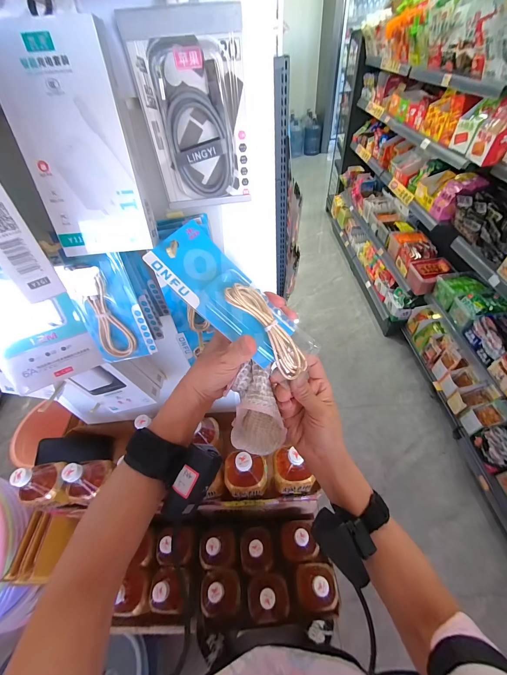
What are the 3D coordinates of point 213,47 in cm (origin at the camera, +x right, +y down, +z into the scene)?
(-3.1, -22.4, 20.6)

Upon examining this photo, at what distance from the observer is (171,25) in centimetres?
19.8

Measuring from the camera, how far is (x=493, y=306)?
1260mm

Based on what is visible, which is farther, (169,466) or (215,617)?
(215,617)

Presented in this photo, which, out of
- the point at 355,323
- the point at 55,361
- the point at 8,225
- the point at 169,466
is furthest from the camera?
the point at 355,323

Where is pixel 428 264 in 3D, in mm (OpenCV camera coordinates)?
(1000, -417, 1535)

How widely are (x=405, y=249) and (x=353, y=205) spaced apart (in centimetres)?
94.5

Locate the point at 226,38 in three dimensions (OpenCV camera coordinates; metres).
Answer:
(-0.021, -0.228, 0.204)

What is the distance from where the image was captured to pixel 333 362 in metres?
1.730

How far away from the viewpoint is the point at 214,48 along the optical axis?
8.15 inches

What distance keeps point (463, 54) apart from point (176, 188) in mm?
1526

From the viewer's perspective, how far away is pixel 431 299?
4.909 ft

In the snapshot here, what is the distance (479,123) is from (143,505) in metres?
1.608

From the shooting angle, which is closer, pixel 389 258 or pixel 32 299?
pixel 32 299

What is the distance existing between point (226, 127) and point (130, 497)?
350 millimetres

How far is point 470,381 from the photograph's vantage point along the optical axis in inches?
51.03

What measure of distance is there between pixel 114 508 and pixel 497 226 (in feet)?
4.926

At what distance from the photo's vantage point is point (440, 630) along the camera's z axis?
25.3 cm

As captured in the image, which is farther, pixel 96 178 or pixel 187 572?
pixel 187 572

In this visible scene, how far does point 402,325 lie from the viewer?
1701 millimetres

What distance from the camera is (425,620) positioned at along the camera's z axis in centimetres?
26.4

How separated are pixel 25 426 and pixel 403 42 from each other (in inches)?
103.53

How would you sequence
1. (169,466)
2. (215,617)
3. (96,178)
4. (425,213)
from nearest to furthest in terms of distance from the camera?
1. (96,178)
2. (169,466)
3. (215,617)
4. (425,213)
